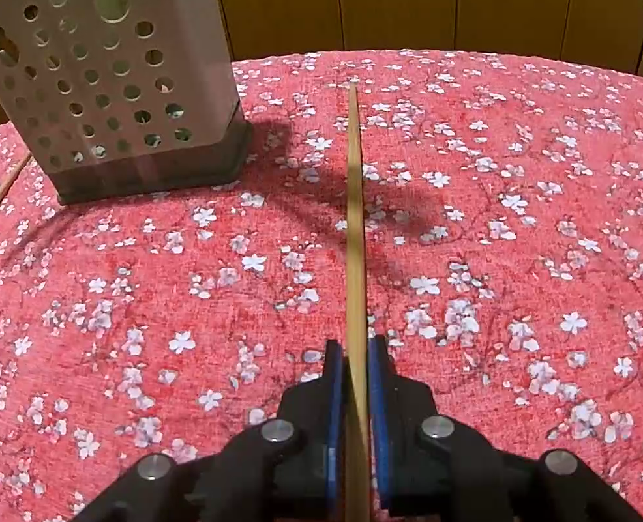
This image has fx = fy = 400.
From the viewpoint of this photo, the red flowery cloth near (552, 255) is 14.7 centimeters away.
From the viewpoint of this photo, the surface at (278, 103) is 24.8 centimeters away.
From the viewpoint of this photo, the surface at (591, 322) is 12.4 centimeters away.
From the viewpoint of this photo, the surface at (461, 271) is 14.9 centimeters away.
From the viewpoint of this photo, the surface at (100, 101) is 16.3 centimeters away.
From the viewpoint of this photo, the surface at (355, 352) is 12.6 centimeters away.
